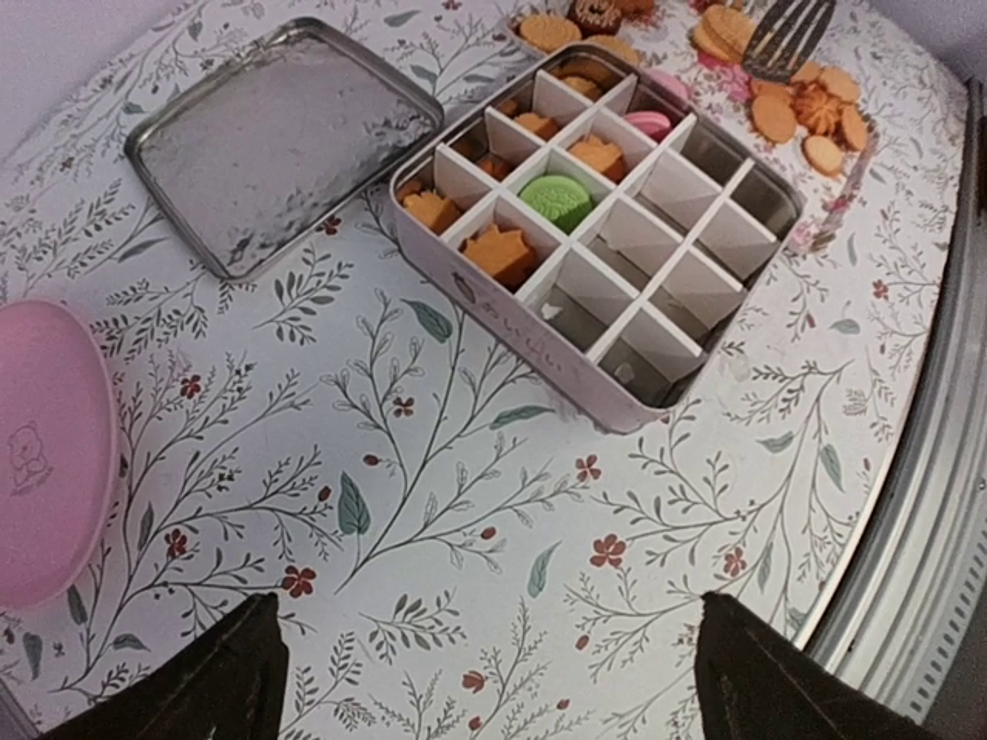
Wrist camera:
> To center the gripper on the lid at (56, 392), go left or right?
Left.
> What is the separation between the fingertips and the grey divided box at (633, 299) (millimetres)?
About 187 mm.
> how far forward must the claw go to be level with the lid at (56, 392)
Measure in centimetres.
About 16.1 cm.
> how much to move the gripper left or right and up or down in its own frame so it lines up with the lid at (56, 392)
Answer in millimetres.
276 mm to the left, 40 mm down.
